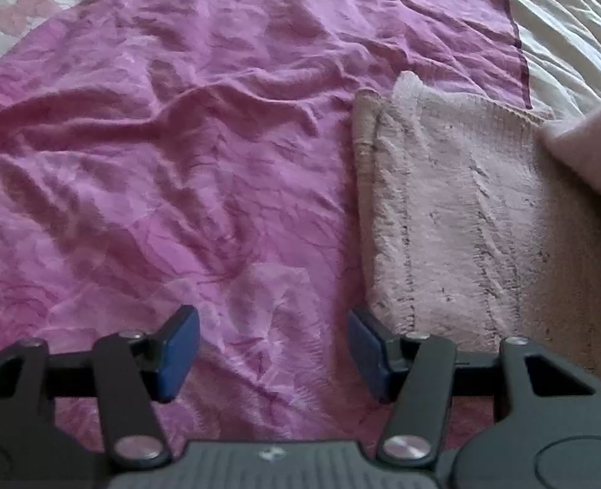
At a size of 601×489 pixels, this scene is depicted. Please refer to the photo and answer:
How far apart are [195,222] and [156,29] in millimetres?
185

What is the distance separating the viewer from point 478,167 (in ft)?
0.958

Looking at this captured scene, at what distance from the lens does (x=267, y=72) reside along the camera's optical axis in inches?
12.08

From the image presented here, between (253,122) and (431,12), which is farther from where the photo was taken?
(431,12)

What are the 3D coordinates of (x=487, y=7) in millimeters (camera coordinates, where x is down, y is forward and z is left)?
(-287, 482, -239)

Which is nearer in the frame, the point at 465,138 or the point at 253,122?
the point at 253,122

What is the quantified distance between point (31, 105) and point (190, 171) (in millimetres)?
115

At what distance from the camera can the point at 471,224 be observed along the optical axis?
25.7 centimetres

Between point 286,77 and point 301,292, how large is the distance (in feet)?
0.521

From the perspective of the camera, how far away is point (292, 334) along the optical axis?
0.667 feet

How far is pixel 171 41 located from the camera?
0.310m

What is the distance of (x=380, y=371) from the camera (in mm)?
99

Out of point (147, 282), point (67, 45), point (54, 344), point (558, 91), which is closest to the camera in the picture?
point (54, 344)

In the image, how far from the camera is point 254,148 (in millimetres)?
266

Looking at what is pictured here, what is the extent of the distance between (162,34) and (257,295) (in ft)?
0.739

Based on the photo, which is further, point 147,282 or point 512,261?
point 512,261

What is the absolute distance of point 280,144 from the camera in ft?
0.888

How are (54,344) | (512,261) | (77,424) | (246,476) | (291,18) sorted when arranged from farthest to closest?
(291,18) → (512,261) → (54,344) → (77,424) → (246,476)

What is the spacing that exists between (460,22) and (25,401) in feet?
1.660

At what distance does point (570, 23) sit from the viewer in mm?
529

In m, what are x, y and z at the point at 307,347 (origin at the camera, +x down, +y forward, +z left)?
(0.046, 0.202, -0.004)

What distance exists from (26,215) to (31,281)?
40mm

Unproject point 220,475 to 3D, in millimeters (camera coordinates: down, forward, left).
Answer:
(32, 57, 10)
